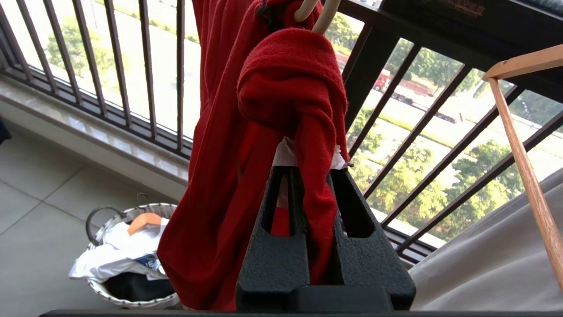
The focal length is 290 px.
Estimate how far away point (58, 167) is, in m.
1.349
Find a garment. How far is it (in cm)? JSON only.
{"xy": [126, 252], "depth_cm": 86.9}
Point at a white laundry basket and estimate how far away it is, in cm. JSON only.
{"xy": [161, 208], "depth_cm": 100.1}
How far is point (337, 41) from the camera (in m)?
0.768
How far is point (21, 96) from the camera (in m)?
1.251
